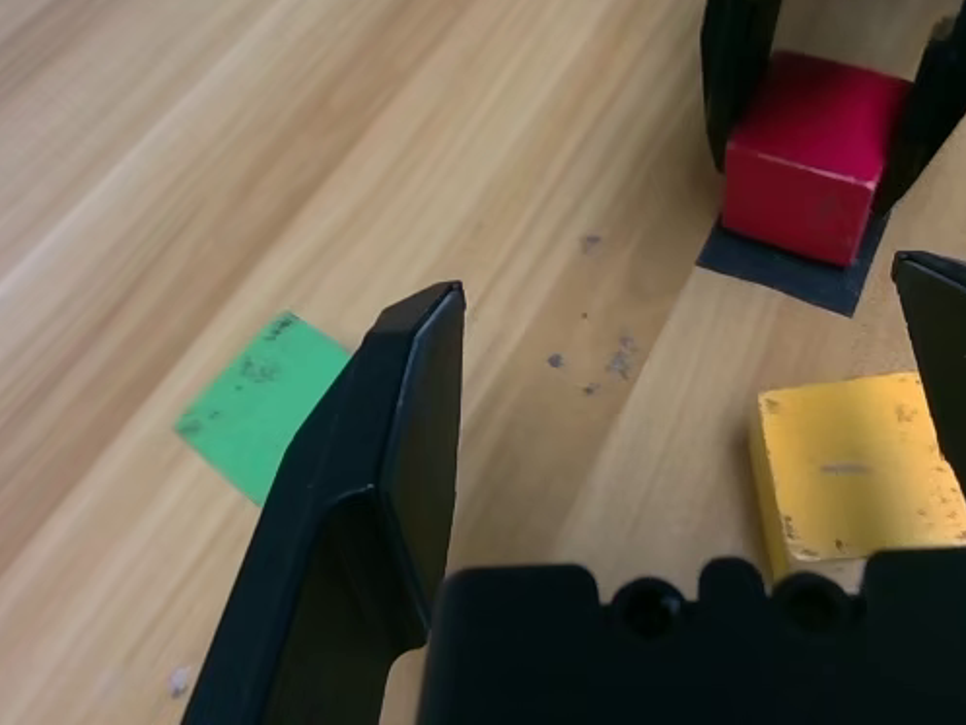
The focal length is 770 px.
> Looking at the picture, what's the actual width of the red block near column 815, row 156?
A: 7 centimeters
B: 13 centimeters
C: 4 centimeters
D: 2 centimeters
C
> How far away from the viewer does the red block near column 815, row 156 sit?
A: 11 centimeters
B: 5 centimeters
C: 3 centimeters
D: 21 centimeters
D
